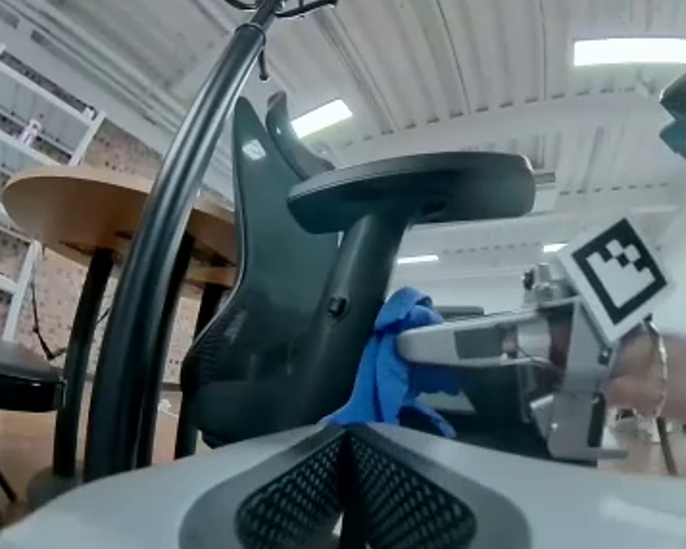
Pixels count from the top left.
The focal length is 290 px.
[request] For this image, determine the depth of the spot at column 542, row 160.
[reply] I'd say 2849 mm.
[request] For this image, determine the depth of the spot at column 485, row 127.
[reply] I'd say 2444 mm.
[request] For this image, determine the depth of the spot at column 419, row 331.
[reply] I'd say 199 mm.
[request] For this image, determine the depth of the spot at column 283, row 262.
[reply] I'd say 538 mm.
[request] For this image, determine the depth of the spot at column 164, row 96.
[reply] I'd say 2153 mm.
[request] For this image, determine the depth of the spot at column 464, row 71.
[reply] I'd say 2102 mm.
